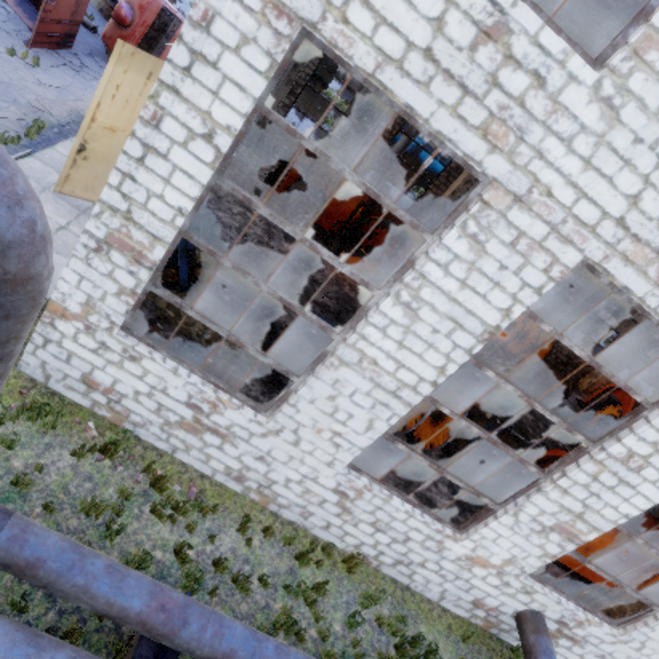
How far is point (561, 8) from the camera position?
1700 cm

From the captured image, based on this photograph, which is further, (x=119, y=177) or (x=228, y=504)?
(x=228, y=504)

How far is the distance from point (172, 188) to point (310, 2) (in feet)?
8.97

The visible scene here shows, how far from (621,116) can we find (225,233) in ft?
39.0

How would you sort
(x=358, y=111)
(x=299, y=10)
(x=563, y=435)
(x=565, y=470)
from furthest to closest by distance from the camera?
(x=358, y=111), (x=563, y=435), (x=565, y=470), (x=299, y=10)

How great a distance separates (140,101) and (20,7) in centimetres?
1277

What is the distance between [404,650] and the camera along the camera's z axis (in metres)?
9.31

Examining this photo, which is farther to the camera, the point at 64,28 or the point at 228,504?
the point at 64,28

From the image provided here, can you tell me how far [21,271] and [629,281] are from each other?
23.1 ft

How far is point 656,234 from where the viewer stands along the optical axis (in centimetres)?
668

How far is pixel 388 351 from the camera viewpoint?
7.80 metres

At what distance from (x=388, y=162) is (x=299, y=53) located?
267 inches

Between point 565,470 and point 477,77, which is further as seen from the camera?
point 565,470

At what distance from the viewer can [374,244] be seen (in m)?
21.6

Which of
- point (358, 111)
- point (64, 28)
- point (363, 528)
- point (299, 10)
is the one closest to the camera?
point (299, 10)

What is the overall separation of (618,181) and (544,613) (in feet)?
29.5

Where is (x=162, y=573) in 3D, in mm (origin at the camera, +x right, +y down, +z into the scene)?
(-2559, 3717, 7641)

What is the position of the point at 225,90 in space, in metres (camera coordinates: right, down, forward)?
(-1.25, -2.82, 6.02)

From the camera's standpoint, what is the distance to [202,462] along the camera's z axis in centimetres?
929

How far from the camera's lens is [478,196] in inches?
262

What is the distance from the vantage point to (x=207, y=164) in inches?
255

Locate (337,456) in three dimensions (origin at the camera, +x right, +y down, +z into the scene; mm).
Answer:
(114, 2218, 8987)

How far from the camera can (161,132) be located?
6.30 m
